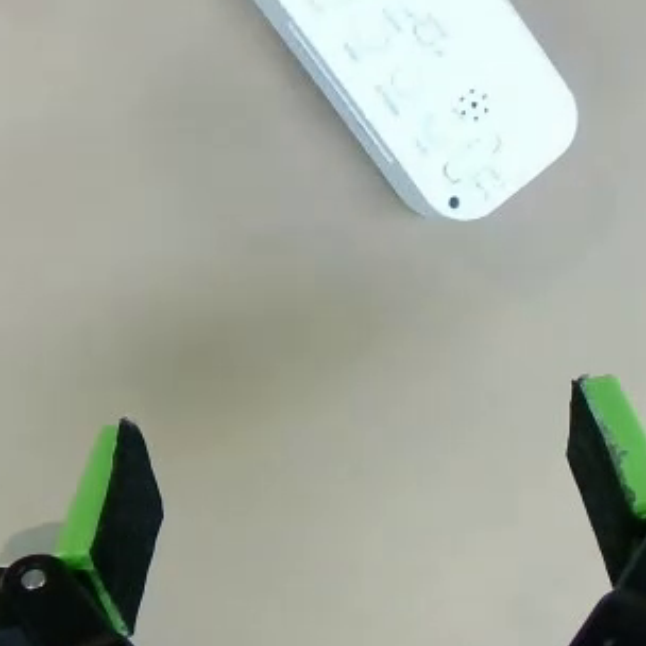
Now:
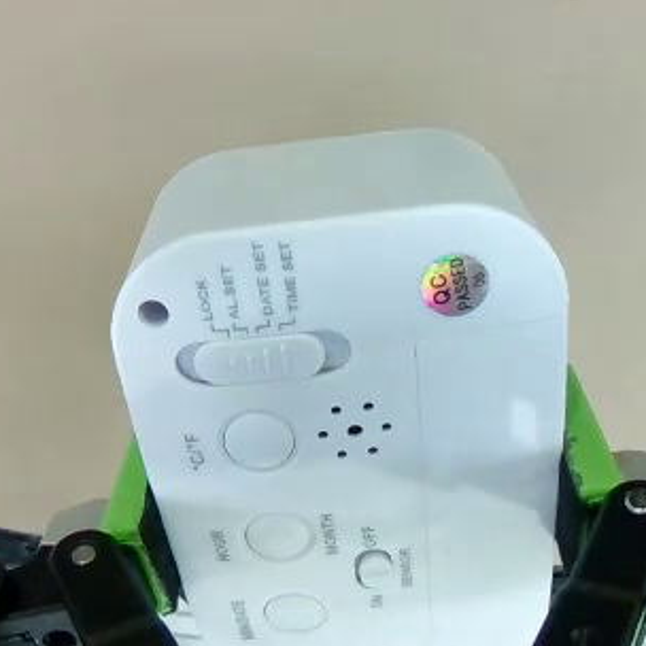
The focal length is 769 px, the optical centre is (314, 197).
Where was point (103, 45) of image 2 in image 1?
[45, 216]
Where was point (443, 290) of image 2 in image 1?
moved
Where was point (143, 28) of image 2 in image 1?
[86, 177]
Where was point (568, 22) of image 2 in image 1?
out of view
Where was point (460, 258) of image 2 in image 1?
moved
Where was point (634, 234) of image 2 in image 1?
out of view
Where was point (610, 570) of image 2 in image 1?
on the gripper
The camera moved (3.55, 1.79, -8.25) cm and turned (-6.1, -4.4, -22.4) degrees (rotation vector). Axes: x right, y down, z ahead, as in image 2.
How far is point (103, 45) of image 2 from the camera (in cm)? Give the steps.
Same point in image 1: (45, 216)
Lens distortion: too large to triangulate
Depth by eye ≈ 39.2 cm
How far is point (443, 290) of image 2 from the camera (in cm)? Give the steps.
Same point in image 1: it moved, so can't triangulate
Depth by eye ≈ 10.8 cm
